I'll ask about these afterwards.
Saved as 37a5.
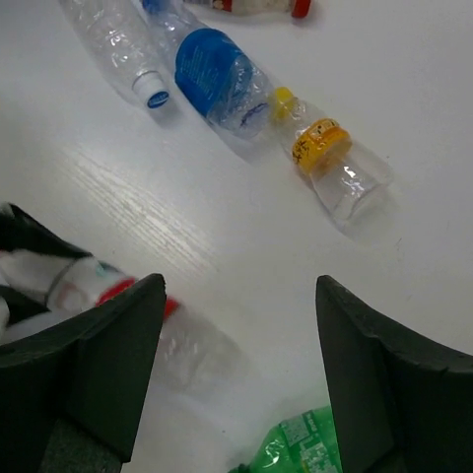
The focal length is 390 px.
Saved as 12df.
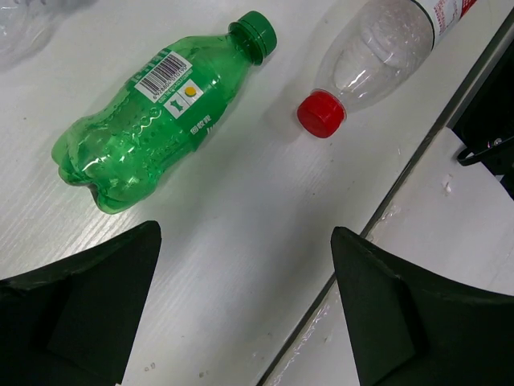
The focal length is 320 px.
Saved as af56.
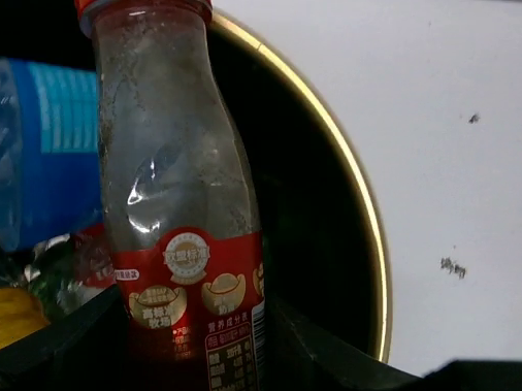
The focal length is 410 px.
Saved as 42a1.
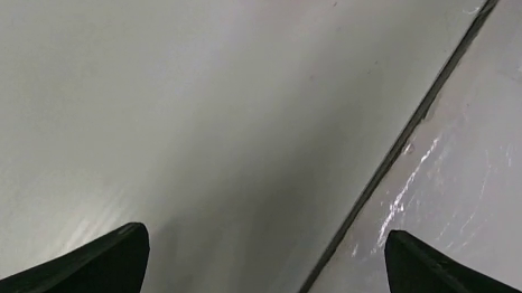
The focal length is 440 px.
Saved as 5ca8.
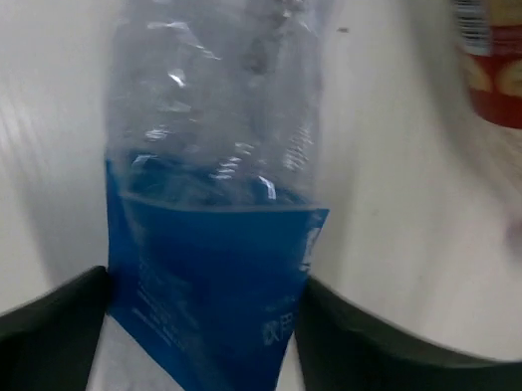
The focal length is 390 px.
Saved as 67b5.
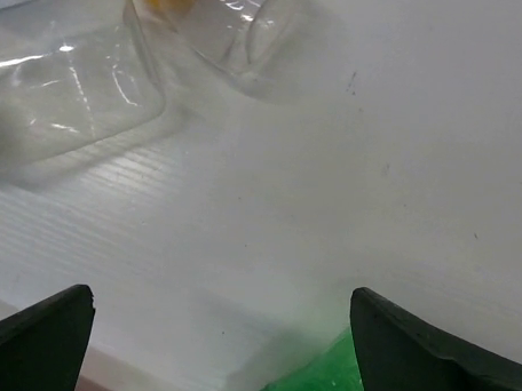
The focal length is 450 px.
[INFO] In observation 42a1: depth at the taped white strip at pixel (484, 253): 24 centimeters
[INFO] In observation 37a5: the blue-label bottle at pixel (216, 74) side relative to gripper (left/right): Left
